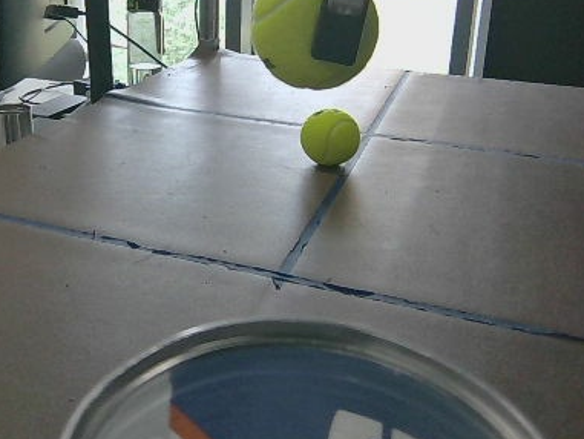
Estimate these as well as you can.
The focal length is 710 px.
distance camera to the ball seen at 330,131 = 31 inches.
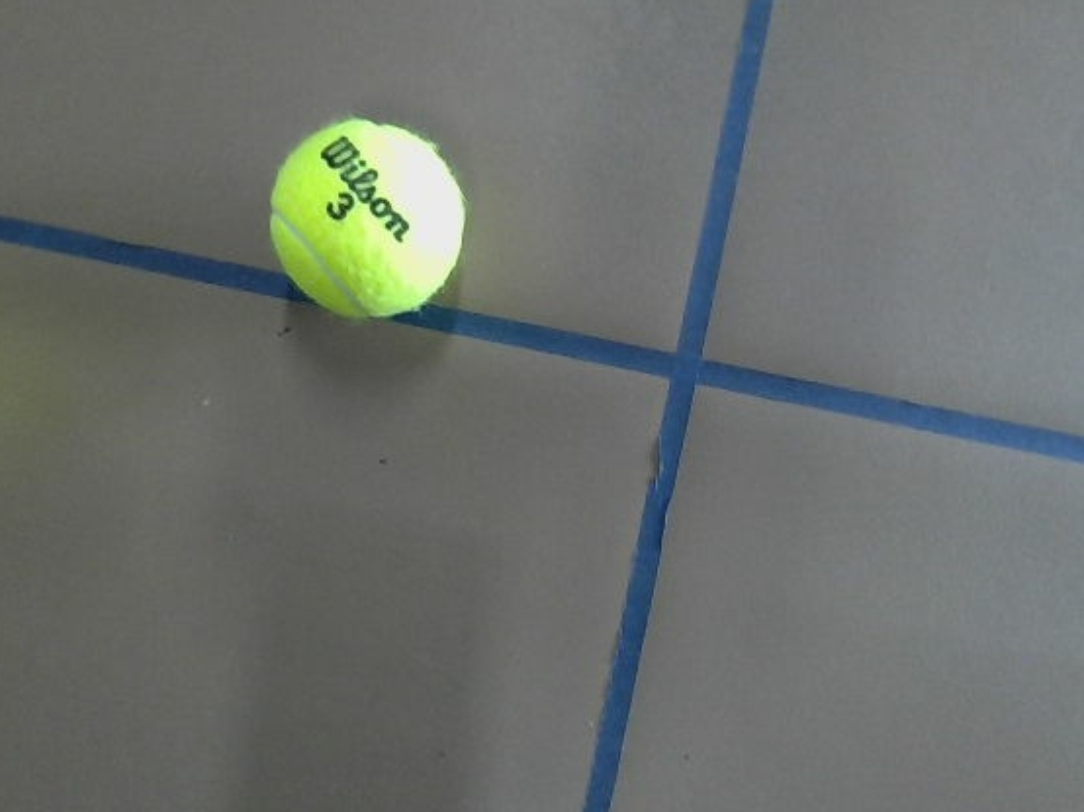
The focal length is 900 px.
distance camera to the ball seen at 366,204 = 12 inches.
